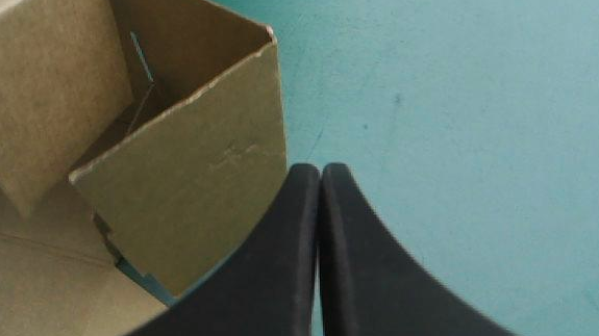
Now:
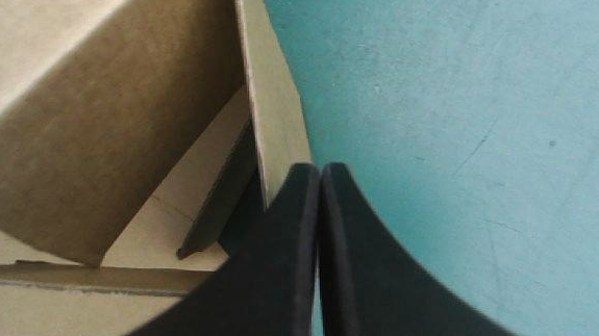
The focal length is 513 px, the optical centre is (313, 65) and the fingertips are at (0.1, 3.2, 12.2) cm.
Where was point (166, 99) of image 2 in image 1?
[73, 77]
